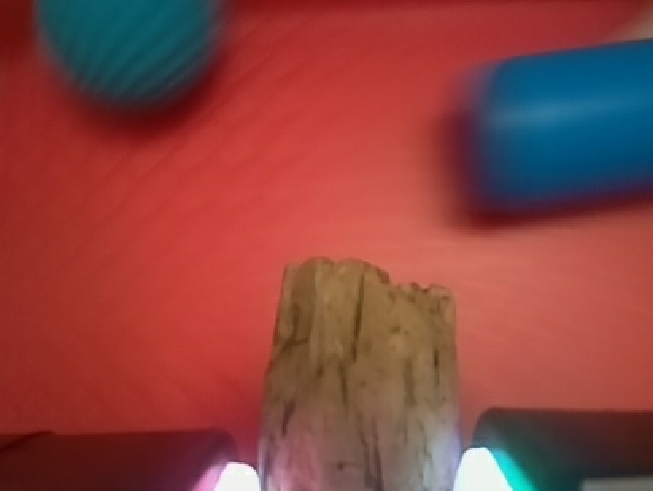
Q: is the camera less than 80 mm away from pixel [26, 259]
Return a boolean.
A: false
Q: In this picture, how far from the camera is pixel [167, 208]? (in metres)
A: It's 0.141 m away.
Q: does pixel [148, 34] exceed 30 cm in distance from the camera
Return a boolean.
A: false
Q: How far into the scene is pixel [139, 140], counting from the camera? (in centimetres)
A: About 14.4 cm from the camera.
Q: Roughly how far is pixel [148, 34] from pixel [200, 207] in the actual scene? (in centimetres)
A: Around 4.4 cm, point to point.
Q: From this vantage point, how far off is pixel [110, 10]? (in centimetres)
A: Roughly 11.8 cm.
